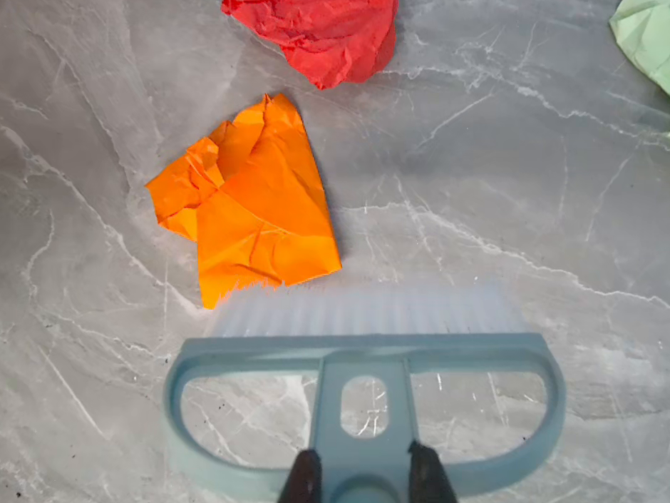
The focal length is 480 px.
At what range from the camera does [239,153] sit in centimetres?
27.2

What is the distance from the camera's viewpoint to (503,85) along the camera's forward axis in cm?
26.6

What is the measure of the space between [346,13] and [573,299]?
19.7 centimetres

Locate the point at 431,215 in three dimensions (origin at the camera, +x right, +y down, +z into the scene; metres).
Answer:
(0.054, -0.020, 0.263)

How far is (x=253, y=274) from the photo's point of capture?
0.266 meters

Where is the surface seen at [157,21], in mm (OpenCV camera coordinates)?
(-120, -147, 322)

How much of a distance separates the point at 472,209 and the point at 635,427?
123 millimetres

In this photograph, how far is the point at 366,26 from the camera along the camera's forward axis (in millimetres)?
257

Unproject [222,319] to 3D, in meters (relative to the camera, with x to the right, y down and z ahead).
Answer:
(-0.029, 0.016, 0.129)

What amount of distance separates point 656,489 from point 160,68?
351 mm

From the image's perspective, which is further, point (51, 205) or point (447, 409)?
point (51, 205)

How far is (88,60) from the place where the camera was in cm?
32.7

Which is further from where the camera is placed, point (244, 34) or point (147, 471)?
point (244, 34)

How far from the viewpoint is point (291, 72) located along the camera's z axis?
0.972ft

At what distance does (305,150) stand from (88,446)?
192 millimetres

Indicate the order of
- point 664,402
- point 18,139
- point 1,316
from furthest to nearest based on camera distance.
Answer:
point 18,139 > point 1,316 > point 664,402

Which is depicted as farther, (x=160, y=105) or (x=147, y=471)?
(x=160, y=105)

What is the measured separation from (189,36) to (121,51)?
0.160 ft

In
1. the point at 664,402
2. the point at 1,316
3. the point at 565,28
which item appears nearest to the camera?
the point at 664,402

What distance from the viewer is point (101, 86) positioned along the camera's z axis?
321mm

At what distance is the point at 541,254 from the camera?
24.7 centimetres

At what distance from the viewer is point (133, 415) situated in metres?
0.279

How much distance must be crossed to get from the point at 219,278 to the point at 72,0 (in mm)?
231
